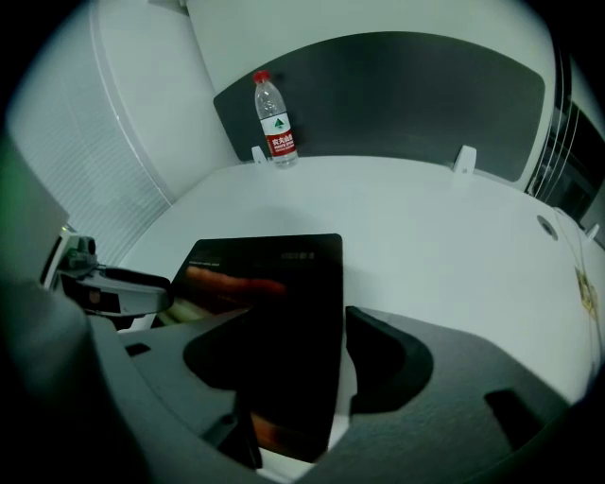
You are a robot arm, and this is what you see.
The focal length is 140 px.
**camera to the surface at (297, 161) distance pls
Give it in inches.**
The distance from the camera to the surface at (297, 161) is 13.1in.

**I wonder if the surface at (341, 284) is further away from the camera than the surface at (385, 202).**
No.

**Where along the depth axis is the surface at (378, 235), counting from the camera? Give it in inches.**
In camera coordinates, the surface at (378, 235) has a depth of 5.8in.

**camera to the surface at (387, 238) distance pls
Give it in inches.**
The surface at (387, 238) lies at roughly 5.6in from the camera.

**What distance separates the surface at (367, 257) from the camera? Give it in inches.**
The depth of the surface at (367, 257) is 5.3in.

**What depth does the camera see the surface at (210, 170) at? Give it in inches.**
The surface at (210, 170) sits 22.4in from the camera.

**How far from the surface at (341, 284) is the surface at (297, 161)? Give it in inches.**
The straight-line distance between the surface at (297, 161) and the surface at (341, 284) is 12.6in.

